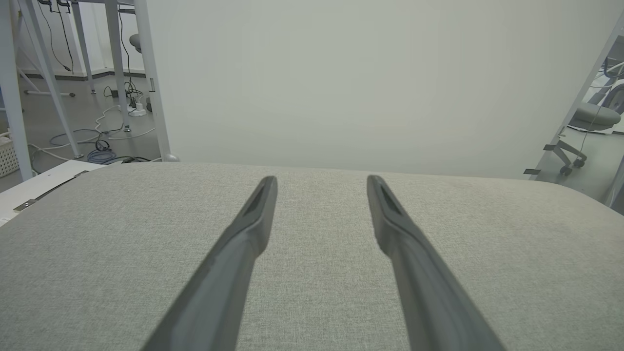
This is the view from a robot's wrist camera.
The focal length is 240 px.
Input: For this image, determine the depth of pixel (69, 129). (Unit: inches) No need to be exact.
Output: Approx. 41 inches.
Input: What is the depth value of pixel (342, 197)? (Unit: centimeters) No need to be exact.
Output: Approx. 37 centimeters.
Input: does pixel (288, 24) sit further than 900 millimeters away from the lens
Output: No.
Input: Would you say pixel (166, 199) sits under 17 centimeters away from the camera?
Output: No.
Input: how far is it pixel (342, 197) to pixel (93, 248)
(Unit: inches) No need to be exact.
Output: Approx. 12 inches.
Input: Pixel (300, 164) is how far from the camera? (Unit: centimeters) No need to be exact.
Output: Approx. 72 centimeters.
